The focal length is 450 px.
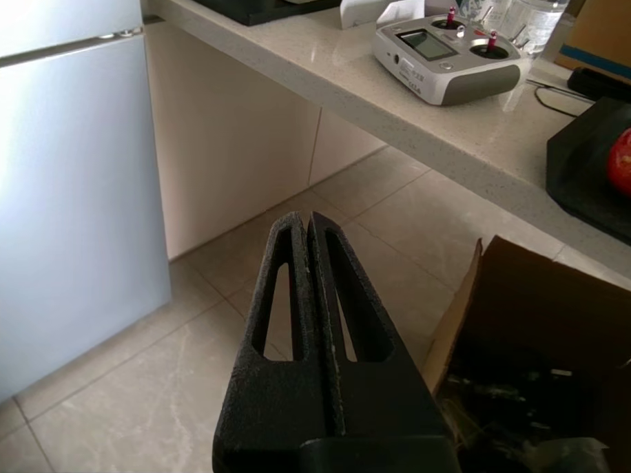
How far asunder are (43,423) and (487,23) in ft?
4.078

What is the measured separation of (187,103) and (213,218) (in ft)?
1.374

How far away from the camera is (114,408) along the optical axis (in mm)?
1067

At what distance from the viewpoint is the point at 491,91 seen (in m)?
0.587

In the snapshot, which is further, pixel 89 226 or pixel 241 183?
pixel 241 183

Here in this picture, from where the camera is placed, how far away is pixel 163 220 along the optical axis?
1078 mm

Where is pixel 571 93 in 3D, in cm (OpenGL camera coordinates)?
(36.0, 20.2, -67.3)

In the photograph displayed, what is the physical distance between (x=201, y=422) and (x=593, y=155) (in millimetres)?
978

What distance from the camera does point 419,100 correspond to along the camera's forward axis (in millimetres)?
589

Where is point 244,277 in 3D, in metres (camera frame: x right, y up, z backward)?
(-0.229, -0.131, -1.424)

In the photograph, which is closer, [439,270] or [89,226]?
[89,226]

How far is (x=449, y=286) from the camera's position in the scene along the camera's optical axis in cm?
155.5

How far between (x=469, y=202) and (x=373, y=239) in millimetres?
499

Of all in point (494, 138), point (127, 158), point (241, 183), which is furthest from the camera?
point (241, 183)

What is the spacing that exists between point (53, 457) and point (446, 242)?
1.403 m

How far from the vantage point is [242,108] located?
1.173 meters

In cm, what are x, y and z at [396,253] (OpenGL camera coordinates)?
(28.2, -6.0, -162.8)

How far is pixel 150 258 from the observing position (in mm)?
1116

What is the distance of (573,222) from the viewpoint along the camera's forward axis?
47.4 cm

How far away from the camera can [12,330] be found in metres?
0.904

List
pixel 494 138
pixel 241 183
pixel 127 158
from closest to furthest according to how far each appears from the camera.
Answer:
pixel 494 138 → pixel 127 158 → pixel 241 183

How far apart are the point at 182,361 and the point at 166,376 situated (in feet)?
0.198

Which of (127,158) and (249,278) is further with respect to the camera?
(249,278)
